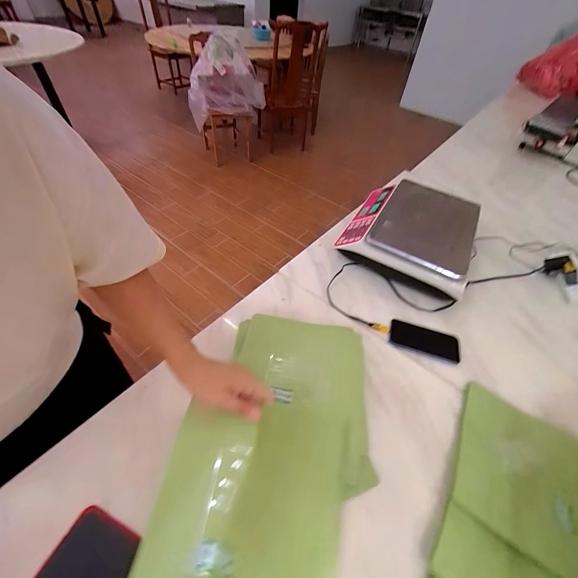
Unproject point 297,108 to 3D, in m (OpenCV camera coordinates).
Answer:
(0.066, -1.460, 2.266)

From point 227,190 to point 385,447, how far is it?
2063 mm

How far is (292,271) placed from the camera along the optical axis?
0.715 metres

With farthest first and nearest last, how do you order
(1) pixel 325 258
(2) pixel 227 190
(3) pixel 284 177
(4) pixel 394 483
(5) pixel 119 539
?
1. (3) pixel 284 177
2. (2) pixel 227 190
3. (1) pixel 325 258
4. (4) pixel 394 483
5. (5) pixel 119 539

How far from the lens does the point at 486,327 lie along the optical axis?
0.634 meters

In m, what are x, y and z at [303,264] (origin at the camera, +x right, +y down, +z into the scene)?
(0.037, -0.063, 0.727)

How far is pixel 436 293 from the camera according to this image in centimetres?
66.3

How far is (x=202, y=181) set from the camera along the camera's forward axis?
215.4 cm

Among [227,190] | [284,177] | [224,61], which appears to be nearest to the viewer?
[224,61]

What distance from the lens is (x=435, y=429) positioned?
0.483 metres

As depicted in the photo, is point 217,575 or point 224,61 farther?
point 224,61

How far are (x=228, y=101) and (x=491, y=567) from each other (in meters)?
2.285

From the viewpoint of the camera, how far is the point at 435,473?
434 mm

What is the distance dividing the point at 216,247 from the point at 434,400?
4.935ft

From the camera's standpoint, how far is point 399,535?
1.270 ft

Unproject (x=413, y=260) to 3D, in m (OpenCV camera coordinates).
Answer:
(0.280, -0.063, 0.627)

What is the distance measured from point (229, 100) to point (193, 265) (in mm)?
1140

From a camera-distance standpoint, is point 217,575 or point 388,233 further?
point 388,233

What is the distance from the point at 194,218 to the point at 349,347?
5.563 ft

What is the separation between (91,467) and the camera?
417mm

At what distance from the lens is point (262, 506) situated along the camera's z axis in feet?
1.082

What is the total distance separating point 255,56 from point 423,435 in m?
2.613

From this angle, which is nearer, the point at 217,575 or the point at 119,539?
the point at 217,575
